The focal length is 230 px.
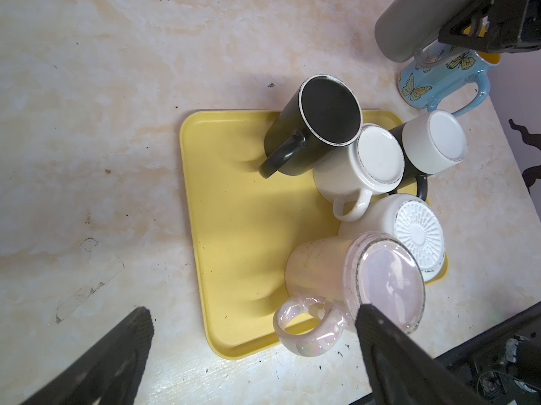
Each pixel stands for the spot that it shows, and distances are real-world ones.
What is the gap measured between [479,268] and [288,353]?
0.378 metres

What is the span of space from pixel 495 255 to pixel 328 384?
39.4 cm

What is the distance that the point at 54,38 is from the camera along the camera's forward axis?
0.240 meters

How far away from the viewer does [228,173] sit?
286 mm

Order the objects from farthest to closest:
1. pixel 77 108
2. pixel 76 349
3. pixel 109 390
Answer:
1. pixel 77 108
2. pixel 76 349
3. pixel 109 390

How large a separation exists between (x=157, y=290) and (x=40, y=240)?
12.0cm

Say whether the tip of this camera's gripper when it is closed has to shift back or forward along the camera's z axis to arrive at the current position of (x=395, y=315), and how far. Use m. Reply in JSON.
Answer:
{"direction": "forward", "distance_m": 0.100}

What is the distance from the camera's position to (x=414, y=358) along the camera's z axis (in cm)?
7.4

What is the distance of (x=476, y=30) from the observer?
0.265 metres

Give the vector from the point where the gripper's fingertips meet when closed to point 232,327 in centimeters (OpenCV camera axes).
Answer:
(-3.5, 8.2, 15.8)

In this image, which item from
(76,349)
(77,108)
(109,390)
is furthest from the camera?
(77,108)

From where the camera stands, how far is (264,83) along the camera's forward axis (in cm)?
33.8

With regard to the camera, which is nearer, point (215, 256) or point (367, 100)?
point (215, 256)

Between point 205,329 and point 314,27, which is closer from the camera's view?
point 205,329

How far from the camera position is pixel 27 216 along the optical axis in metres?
0.203

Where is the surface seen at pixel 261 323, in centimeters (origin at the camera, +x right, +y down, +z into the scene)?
(-1.1, 13.0, 26.7)

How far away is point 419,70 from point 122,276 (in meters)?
0.536

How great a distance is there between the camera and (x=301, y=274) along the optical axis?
258 millimetres

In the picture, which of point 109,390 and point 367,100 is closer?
point 109,390

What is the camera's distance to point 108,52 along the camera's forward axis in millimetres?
260

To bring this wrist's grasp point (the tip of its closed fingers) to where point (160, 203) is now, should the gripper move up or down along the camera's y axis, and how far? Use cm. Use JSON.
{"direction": "up", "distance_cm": 4.6}

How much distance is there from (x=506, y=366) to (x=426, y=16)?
0.481 metres

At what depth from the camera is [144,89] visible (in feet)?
0.881

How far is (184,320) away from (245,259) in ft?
0.292

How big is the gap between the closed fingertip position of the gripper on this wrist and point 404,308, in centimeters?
16.1

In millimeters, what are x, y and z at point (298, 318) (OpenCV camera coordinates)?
(32, 131, 284)

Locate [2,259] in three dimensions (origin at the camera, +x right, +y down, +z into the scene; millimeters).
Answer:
(-247, 49, 191)
